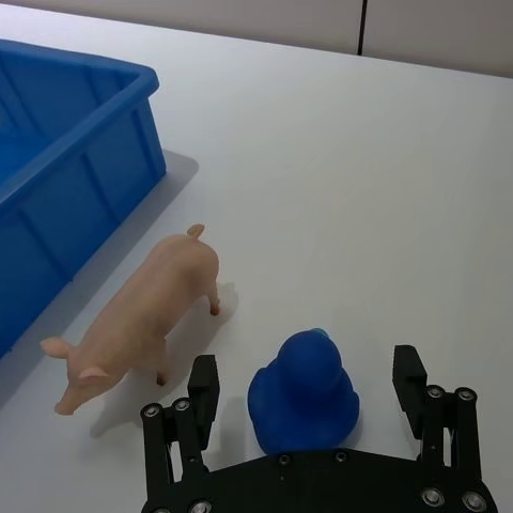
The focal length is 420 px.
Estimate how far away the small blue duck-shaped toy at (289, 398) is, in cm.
17.1
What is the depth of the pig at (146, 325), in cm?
17.4
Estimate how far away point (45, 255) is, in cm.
21.6
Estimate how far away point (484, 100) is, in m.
0.365
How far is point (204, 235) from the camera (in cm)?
26.3
